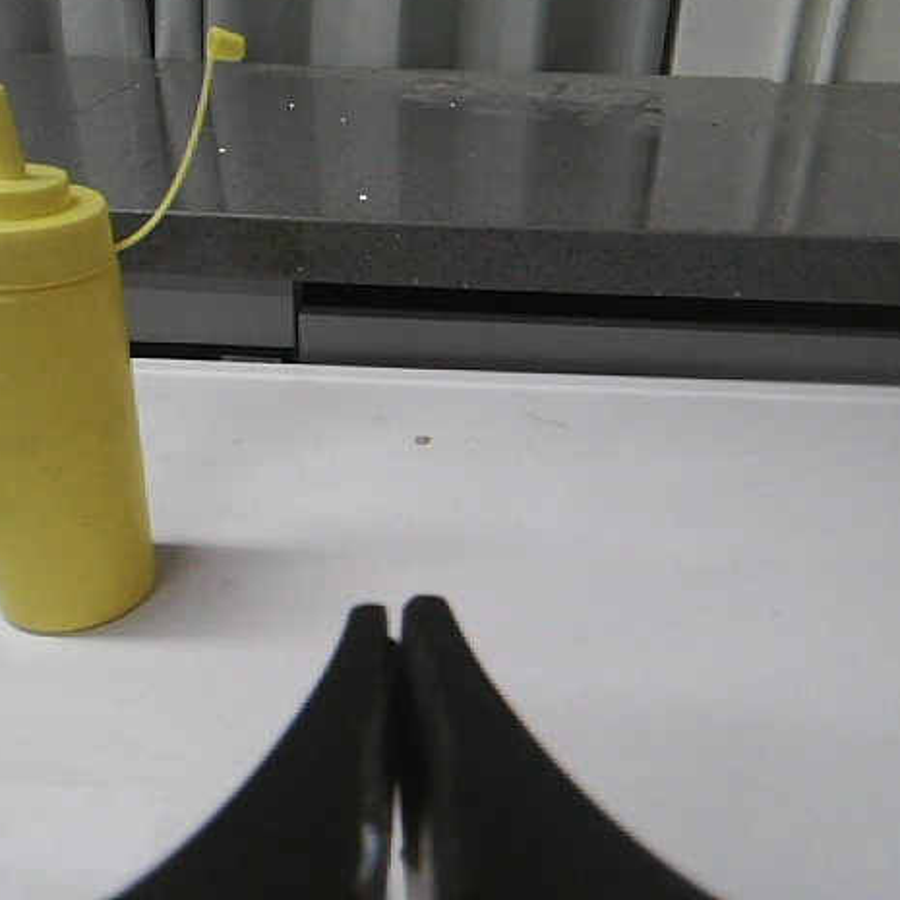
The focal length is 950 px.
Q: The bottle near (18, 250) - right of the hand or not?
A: No
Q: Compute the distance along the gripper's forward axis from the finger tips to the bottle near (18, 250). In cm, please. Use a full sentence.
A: Depth-wise, along the approach, the bottle near (18, 250) lies in front of the fingers by 20.1 centimetres.
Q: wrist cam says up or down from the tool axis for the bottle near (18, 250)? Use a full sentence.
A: To point straight at the bottle near (18, 250), the robot's hand shifts in its camera picture up.
